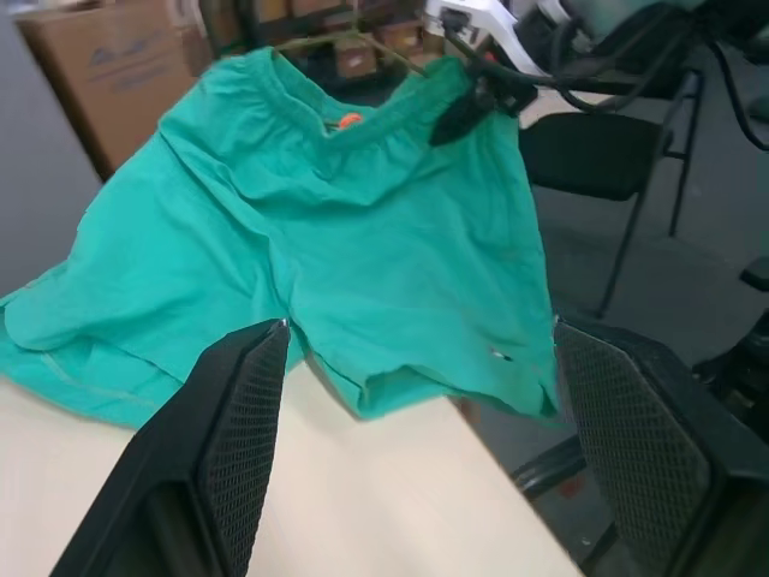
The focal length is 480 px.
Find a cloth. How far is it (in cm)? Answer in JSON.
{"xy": [393, 245], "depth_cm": 39.9}
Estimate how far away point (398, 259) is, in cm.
39.1
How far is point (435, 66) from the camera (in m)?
0.343
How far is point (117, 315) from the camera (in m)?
0.334
